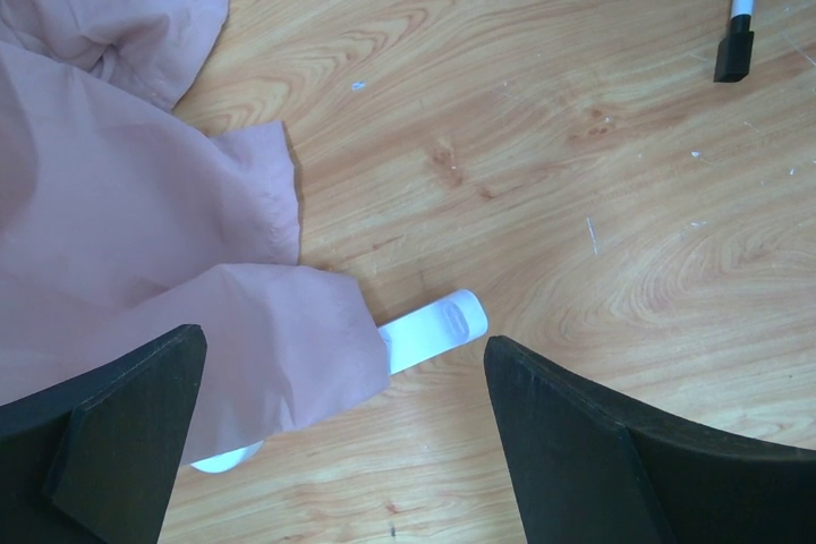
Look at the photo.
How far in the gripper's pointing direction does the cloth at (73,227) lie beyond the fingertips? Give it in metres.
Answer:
Approx. 0.126 metres.
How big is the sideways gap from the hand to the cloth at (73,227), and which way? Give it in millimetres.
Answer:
165 millimetres left, approximately.
